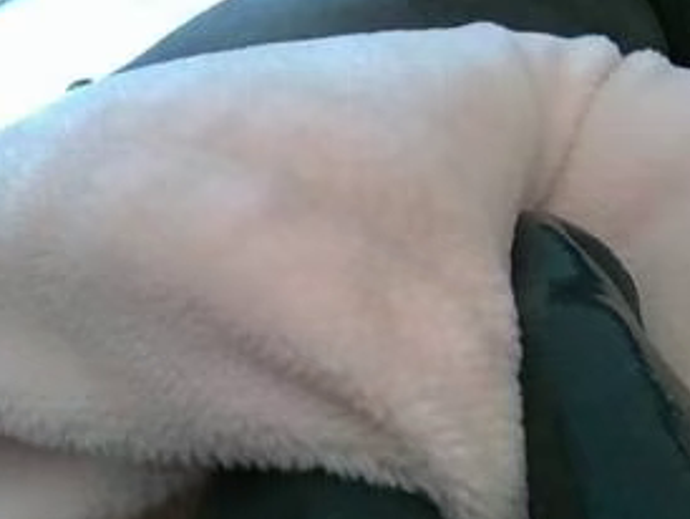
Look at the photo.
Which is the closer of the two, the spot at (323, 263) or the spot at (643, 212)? spot at (323, 263)
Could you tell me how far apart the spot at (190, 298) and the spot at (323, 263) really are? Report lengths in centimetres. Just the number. 0.9
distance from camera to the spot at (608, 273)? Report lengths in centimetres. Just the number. 8.8
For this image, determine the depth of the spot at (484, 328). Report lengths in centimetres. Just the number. 6.7
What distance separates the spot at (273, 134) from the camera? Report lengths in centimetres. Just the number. 7.4
